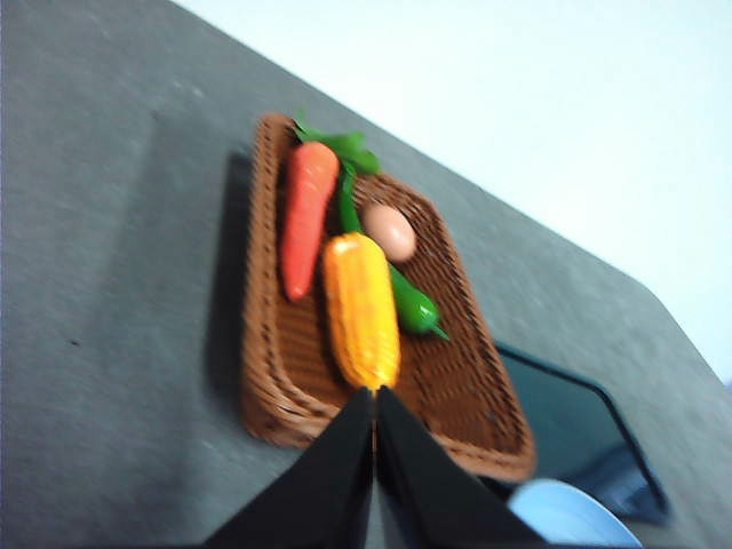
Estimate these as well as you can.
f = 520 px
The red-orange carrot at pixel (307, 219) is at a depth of 38.2 cm.
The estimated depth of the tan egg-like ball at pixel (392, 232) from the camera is 45.5 cm.
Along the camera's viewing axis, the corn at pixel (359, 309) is 33.5 cm out.
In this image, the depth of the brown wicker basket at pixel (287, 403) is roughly 22.9 cm.
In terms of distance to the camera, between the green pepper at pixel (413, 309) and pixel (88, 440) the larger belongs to the green pepper at pixel (413, 309).
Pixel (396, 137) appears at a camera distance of 80.6 cm.
